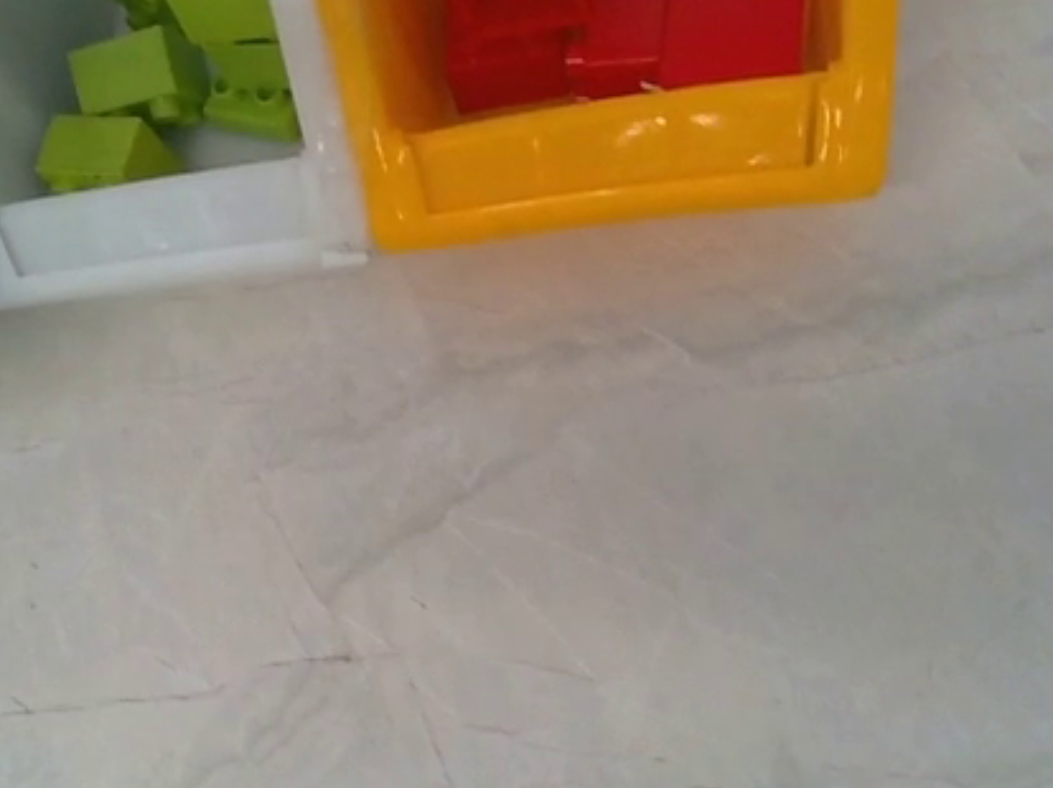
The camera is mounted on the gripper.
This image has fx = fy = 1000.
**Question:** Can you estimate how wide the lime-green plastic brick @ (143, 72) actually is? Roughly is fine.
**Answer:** 23 mm

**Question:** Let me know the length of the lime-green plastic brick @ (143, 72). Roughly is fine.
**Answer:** 40 mm

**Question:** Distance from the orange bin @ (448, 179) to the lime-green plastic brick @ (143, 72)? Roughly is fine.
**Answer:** 113 mm

